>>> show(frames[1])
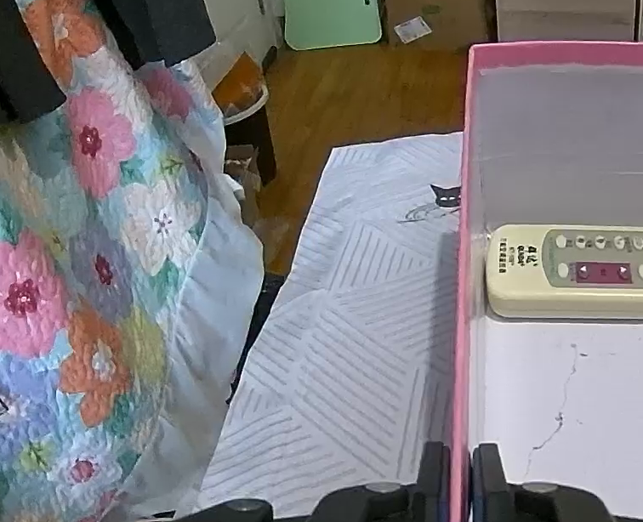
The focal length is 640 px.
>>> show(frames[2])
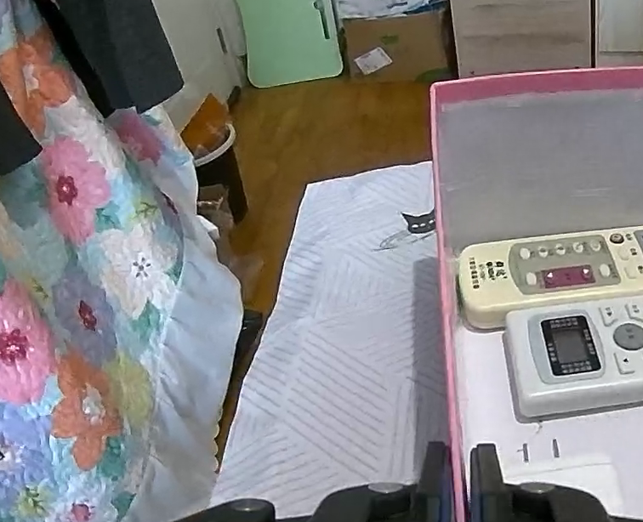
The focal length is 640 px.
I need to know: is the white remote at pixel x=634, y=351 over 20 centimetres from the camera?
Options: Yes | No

Yes

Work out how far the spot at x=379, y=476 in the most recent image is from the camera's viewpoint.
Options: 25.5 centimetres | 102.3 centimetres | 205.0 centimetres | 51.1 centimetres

25.5 centimetres

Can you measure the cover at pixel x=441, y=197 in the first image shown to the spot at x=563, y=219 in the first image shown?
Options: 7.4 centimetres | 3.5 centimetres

7.4 centimetres

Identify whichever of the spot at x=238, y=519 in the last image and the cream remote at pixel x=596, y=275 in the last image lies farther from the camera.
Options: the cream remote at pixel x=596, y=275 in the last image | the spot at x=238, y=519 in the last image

the cream remote at pixel x=596, y=275 in the last image

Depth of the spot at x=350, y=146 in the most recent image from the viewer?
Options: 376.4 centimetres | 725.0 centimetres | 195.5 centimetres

195.5 centimetres

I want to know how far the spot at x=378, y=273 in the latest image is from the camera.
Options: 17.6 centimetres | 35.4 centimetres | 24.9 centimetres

35.4 centimetres

